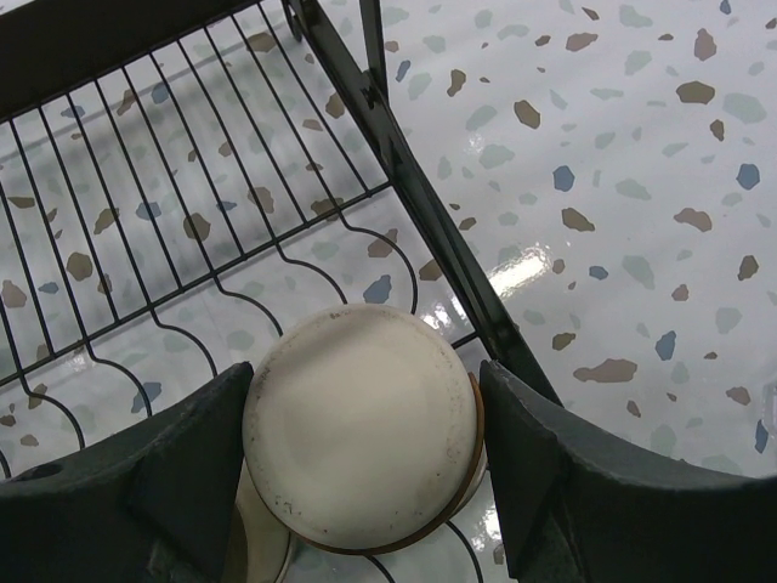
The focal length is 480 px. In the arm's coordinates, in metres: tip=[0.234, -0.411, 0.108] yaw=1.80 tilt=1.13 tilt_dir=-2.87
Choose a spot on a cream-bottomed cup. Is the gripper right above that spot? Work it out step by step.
Cream-bottomed cup: at (362, 425)
Going straight down, the gripper lands at: (370, 373)
Offset right in the picture ≈ 0.000 m
Offset up in the picture ≈ -0.016 m
Picture right, in the arm's axes = (cos(yaw), sin(yaw)) = (cos(1.80), sin(1.80)) = (-0.227, 0.974)
Picture up, in the arm's axes = (-sin(yaw), cos(yaw)) = (-0.974, -0.227)
Move = offset right × picture right + offset up × picture up = 0.000 × (-0.227, 0.974) + (-0.016) × (-0.974, -0.227) = (0.016, 0.004) m
Goal = tip + move = (0.234, -0.411) + (0.016, 0.004) = (0.250, -0.407) m
Distance to move = √(0.016² + 0.004²) = 0.016 m
Lined up (within 0.02 m)? 0.016 < 0.02, so yes
